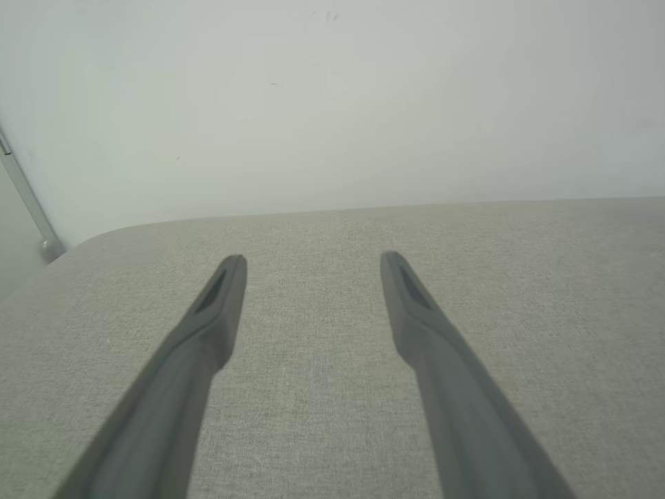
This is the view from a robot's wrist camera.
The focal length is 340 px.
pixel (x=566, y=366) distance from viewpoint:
0.231m
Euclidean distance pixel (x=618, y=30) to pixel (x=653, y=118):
0.176m
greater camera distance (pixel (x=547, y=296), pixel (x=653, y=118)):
pixel (x=653, y=118)
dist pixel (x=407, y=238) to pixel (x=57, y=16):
0.677m
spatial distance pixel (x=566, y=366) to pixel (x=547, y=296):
0.074m
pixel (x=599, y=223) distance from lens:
0.389m
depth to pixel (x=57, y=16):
0.526m
